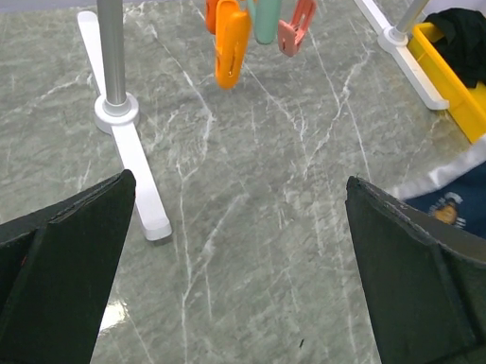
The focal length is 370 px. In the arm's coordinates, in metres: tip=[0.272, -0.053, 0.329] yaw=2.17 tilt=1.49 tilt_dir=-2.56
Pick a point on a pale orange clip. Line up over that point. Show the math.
Pale orange clip: pixel (233, 23)
Spot straight below the gripper: (173, 315)
Offset right in the image ≈ -0.007 m, ignoring height (the point only appears right of the landing spot because of the viewpoint)
Offset up in the image ≈ 0.111 m
Image right, in the arm's axes = (cos(yaw), sin(yaw)) = (cos(2.17), sin(2.17)) = (-0.564, 0.826)
Image up, in the arm's axes = (-sin(yaw), cos(yaw)) = (-0.826, -0.564)
Move = offset right × image right + offset up × image up = -0.007 × (-0.564, 0.826) + 0.111 × (-0.826, -0.564) = (-0.088, -0.068) m
Target = tip + move = (0.272, -0.053) + (-0.088, -0.068) = (0.184, -0.121) m
Length of the move = √((-0.088)² + (-0.068)²) = 0.111 m
Lined up before the move (within 0.02 m)? 0.111 ≥ 0.02, so no
